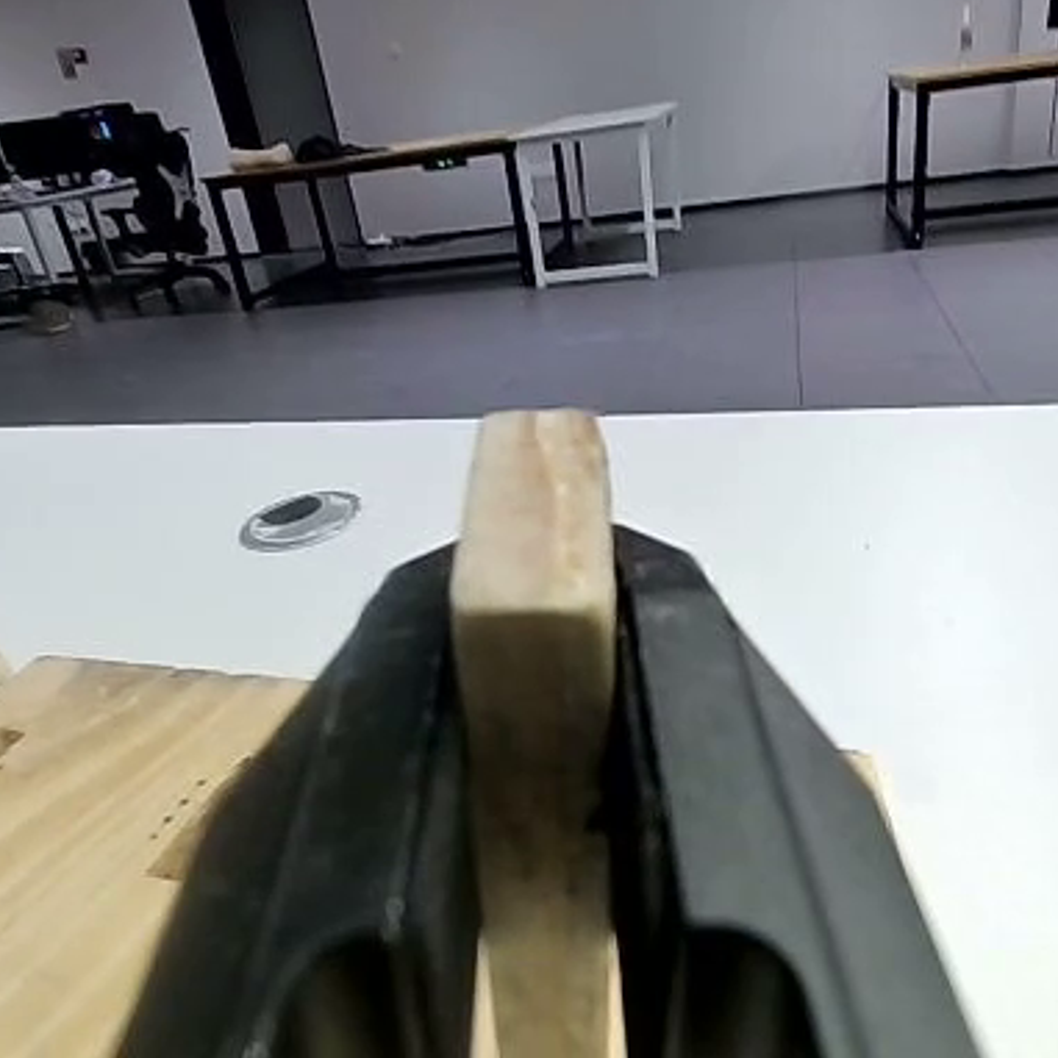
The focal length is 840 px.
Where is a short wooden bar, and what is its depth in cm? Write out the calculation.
Position in the image: (534, 590)
Endpoints: (466, 736), (608, 734)
Size in pixels = sqrt((608 - 466)^2 + (736 - 734)^2) = 142 px
Physical size ≈ 1.1 cm
Distance from the camera = focal length * physical size / size in pixels = 840 * 1.1 / 142 = 6.5 cm
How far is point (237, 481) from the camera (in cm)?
38.7
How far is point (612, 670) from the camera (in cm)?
6.6
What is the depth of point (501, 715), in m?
0.067
